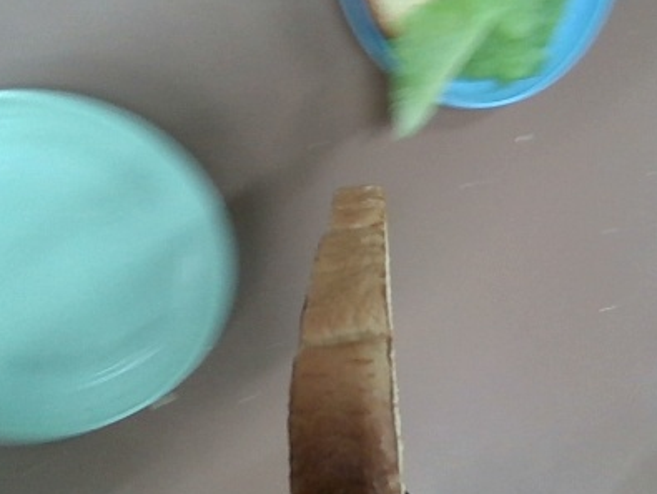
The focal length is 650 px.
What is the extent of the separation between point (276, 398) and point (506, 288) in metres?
0.20

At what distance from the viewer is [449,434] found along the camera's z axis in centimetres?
54.0

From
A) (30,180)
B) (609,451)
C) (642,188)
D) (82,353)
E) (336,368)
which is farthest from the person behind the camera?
(609,451)

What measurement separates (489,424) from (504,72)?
0.996ft

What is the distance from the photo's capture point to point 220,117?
0.40 m

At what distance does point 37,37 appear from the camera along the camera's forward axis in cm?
35.6

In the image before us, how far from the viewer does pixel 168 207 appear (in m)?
0.39

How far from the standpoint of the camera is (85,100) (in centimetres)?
35.7

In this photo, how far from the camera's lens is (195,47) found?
38.1 centimetres

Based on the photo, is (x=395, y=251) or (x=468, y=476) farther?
(x=468, y=476)

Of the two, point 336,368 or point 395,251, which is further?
point 395,251

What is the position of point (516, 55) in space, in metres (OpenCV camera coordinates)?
(0.123, -0.125, 0.417)

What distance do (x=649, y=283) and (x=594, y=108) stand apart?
0.606ft

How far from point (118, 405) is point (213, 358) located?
2.58 inches

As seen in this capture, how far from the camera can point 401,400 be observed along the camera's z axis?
0.51m

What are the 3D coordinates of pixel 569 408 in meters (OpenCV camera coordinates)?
(0.227, 0.152, 0.579)

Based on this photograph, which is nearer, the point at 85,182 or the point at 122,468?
the point at 85,182

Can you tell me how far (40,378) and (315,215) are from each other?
19.5 cm

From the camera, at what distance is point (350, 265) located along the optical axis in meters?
0.15

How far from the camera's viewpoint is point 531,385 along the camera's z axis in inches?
21.76

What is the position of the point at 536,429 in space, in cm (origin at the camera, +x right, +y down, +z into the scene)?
(19.3, 17.0, 57.3)

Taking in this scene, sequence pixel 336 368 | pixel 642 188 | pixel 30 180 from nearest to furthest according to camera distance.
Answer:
pixel 336 368 < pixel 30 180 < pixel 642 188

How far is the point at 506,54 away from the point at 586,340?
280mm
